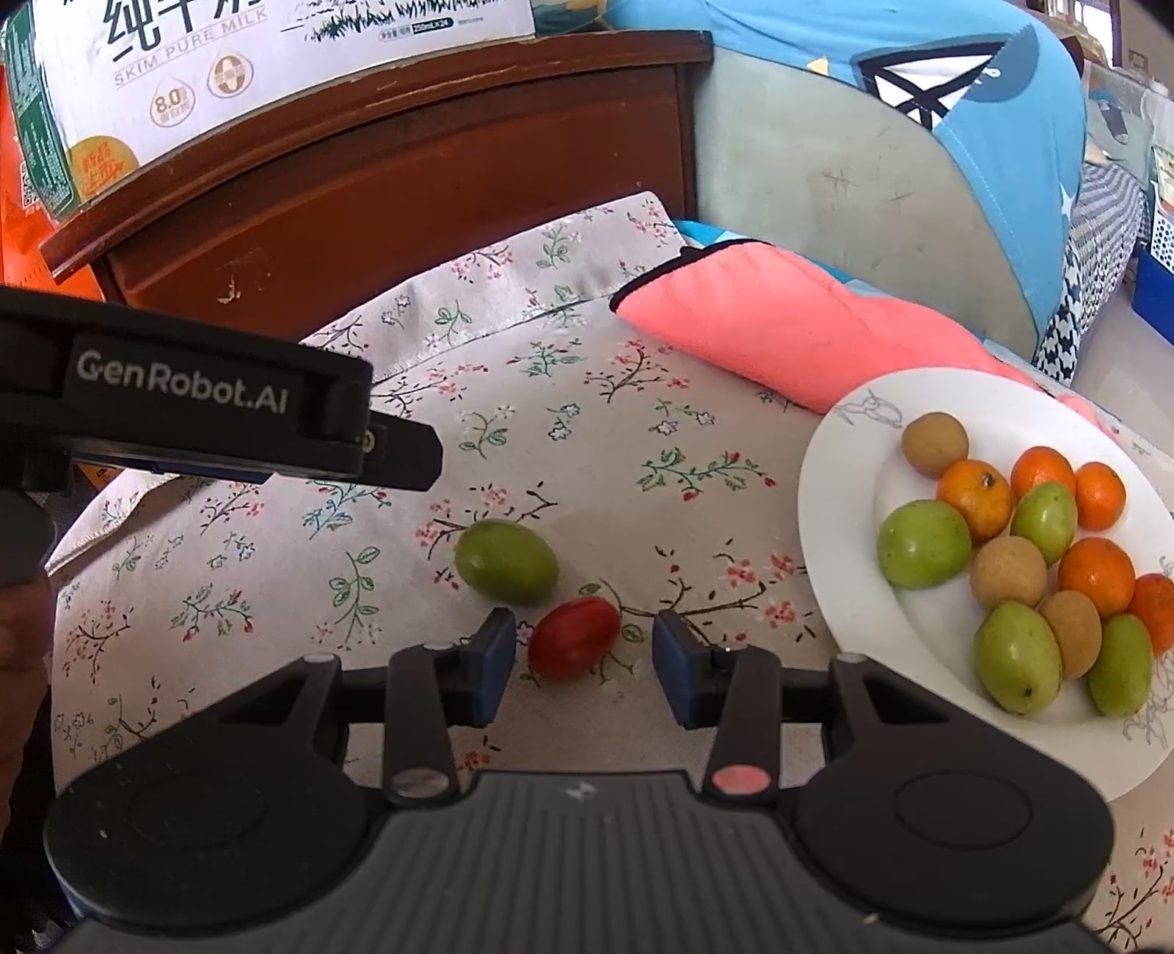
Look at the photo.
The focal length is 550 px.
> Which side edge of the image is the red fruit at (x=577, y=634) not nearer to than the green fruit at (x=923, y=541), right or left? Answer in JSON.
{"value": "right"}
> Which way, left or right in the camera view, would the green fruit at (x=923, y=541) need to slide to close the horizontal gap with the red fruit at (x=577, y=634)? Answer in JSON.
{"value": "left"}
